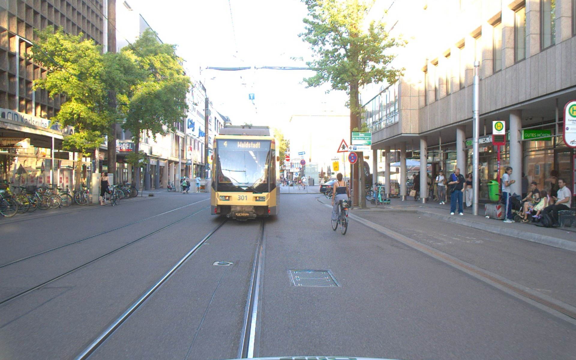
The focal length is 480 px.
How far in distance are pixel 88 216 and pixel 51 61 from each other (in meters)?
9.27

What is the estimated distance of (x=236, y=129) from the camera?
17274 millimetres

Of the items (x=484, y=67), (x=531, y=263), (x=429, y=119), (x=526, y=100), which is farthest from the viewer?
(x=429, y=119)

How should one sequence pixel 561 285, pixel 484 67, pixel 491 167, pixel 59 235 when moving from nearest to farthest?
pixel 561 285 → pixel 59 235 → pixel 484 67 → pixel 491 167

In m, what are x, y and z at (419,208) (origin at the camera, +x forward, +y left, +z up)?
(23.08, -6.06, -1.43)

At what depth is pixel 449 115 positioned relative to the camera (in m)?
23.5

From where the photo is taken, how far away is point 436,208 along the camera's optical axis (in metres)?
22.6

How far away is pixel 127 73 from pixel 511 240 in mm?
21044

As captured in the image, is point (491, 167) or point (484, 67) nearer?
point (484, 67)

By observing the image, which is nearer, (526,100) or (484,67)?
(526,100)

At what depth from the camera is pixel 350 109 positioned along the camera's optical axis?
84.9 ft

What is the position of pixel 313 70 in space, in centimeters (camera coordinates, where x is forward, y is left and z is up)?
(2531, -106, 531)

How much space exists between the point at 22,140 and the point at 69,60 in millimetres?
4350

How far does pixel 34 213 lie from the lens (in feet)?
65.3

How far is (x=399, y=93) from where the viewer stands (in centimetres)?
2858

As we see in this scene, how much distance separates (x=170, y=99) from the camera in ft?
113

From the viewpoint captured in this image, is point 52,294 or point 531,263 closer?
point 52,294

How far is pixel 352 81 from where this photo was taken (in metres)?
24.1

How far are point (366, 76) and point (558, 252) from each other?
1690cm

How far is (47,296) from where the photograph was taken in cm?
646

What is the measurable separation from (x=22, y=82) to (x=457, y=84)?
23.8 meters

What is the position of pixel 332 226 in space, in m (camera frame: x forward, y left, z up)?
(16.37, -1.35, -1.58)

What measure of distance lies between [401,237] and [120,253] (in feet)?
24.7
